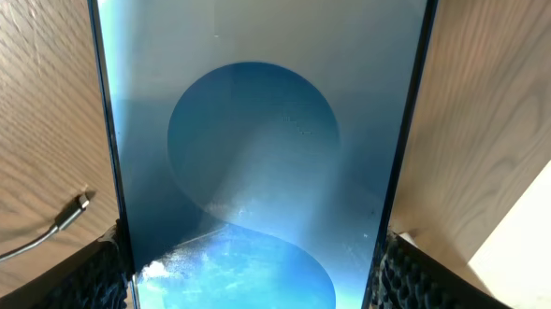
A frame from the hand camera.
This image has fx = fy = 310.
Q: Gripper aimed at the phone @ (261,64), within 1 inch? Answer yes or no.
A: no
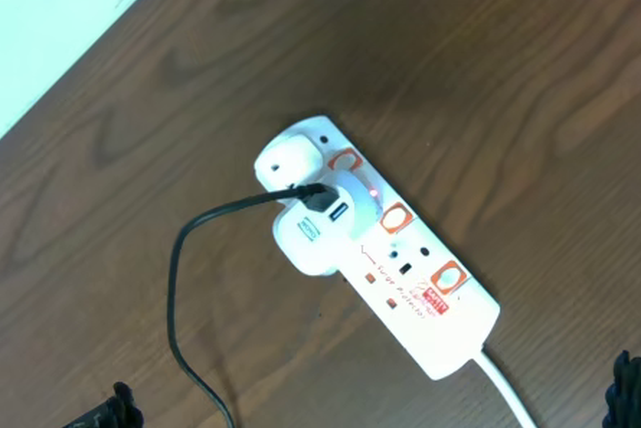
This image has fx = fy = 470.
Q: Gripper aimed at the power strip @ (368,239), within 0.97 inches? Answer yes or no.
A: no
